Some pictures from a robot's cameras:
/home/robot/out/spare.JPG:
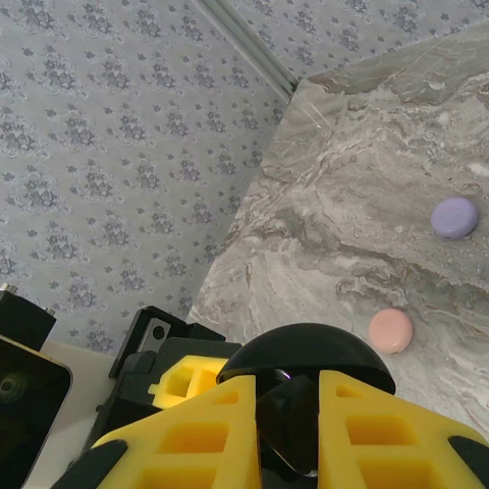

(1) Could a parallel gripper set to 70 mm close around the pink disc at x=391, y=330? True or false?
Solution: true
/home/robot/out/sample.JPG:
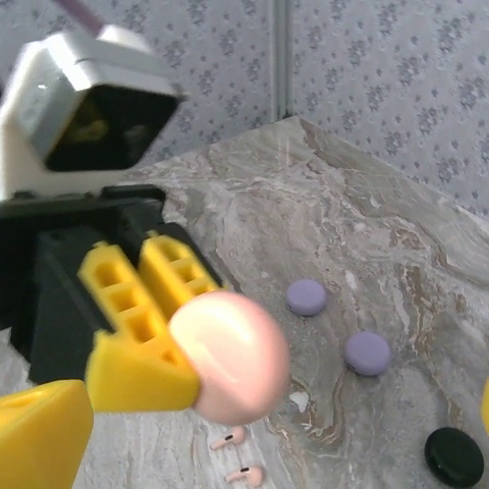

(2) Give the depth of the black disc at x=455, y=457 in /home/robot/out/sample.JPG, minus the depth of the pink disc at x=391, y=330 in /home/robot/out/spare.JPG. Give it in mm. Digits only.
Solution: -78
